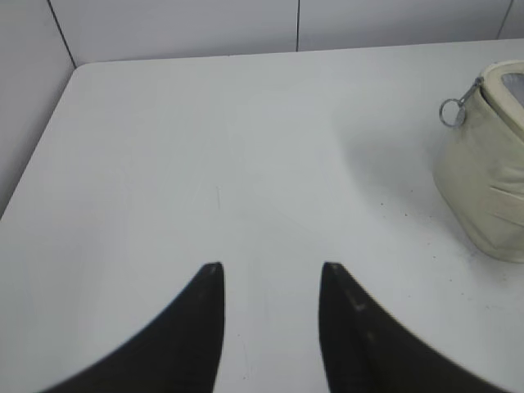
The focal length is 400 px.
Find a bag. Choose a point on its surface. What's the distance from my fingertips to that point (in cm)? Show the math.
Where the fingertips would meet: pixel (271, 302), depth ≈ 12.0 cm
Bag: pixel (483, 188), depth ≈ 39.4 cm
Forward = object depth − fingertip depth = 39.4 − 12.0 = 27.4 cm
Right of the fingertips ≈ 21.2 cm
Down from the fingertips ≈ -3.0 cm
Total distance = √(forward² + right² + down²) = √(27.4² + 21.2² + (-3.0)²) = 34.8 cm
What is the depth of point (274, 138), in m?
0.553
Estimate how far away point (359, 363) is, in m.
0.076
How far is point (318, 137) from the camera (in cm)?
55.1
